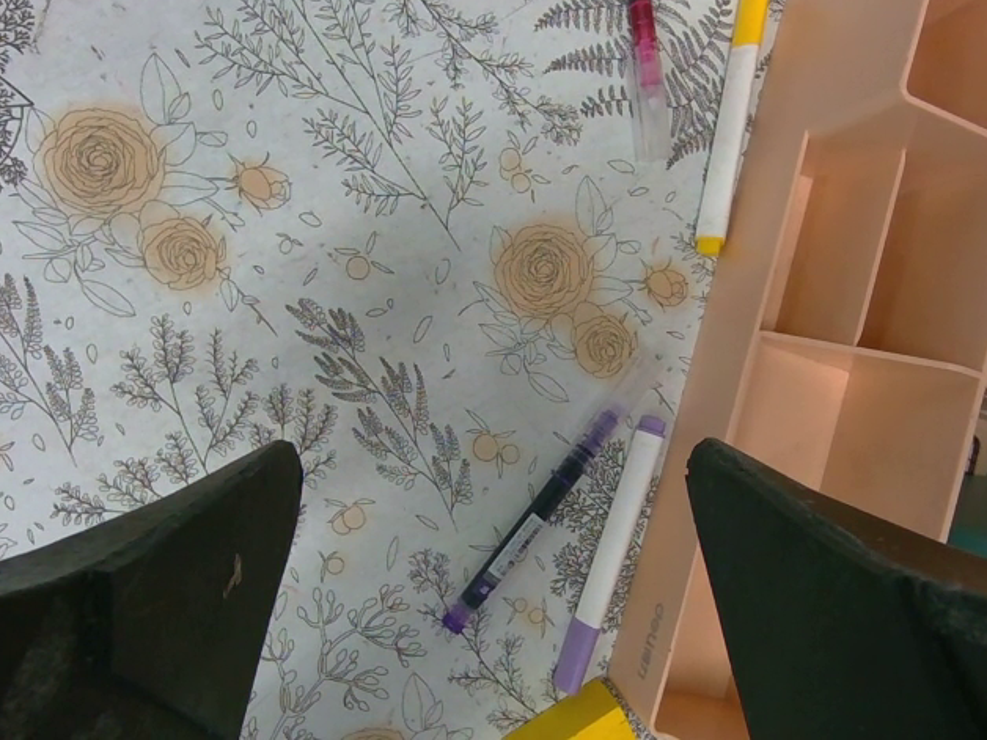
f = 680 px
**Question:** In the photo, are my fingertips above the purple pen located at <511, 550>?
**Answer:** yes

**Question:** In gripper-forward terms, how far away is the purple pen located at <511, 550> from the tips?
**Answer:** 4.1cm

